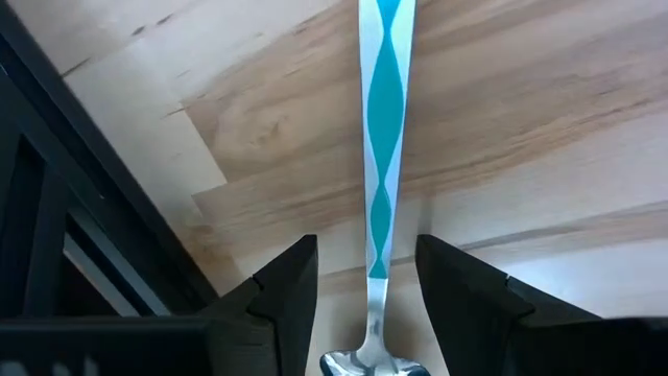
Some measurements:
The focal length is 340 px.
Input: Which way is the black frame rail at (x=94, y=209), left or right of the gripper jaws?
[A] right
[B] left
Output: [B] left
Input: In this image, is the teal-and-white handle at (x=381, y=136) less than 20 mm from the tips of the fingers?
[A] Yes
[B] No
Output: [B] No
